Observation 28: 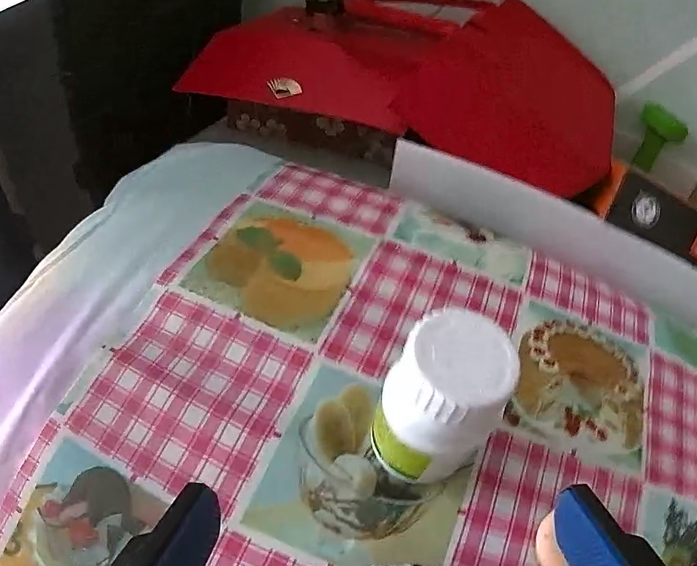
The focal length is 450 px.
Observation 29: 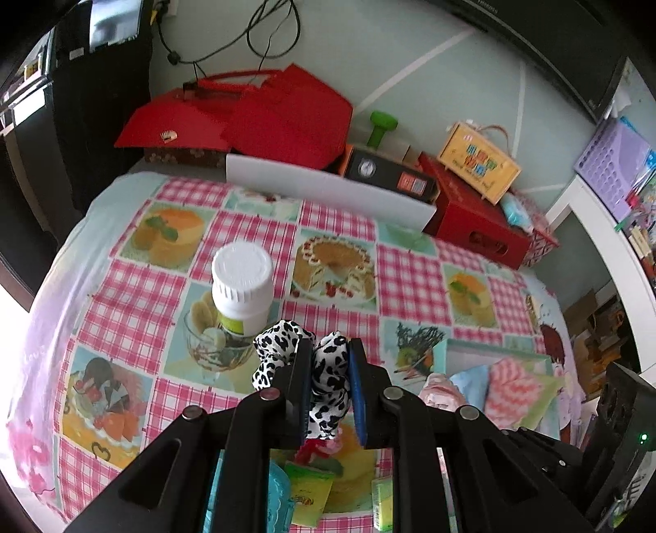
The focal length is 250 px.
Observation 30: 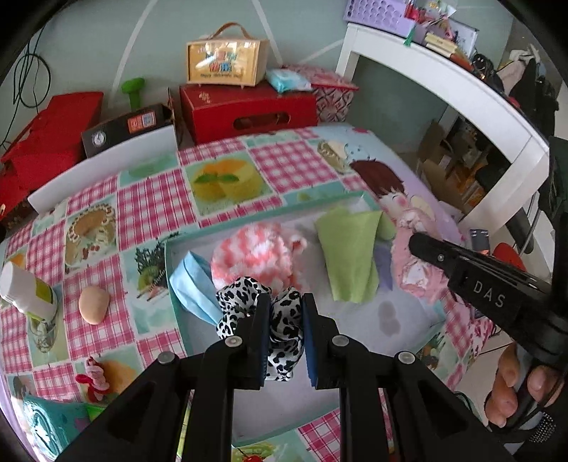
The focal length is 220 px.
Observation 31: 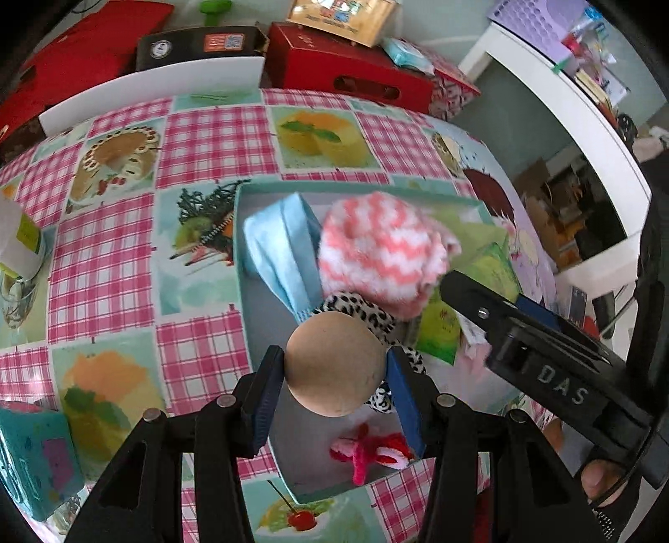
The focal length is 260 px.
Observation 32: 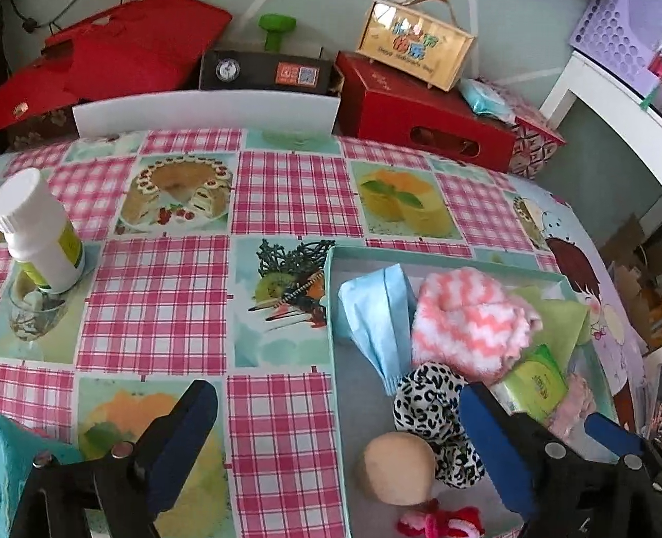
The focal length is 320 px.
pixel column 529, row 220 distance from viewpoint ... 40.5 centimeters.
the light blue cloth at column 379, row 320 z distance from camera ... 18.9 centimeters.
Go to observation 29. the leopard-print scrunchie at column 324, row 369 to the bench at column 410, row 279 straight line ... 29.2 centimeters.
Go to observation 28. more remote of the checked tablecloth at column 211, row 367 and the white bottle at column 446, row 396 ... The checked tablecloth.
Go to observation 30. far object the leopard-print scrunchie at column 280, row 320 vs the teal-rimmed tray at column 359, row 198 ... The teal-rimmed tray.
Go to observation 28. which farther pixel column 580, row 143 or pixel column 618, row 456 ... Pixel column 580, row 143.
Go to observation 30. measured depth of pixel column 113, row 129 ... 27.9 centimeters.
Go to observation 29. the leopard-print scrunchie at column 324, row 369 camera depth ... 10.9 centimeters.
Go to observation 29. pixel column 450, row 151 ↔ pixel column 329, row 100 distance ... 33.1 centimeters.
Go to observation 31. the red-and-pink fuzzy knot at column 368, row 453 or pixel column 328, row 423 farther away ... Pixel column 328, row 423.
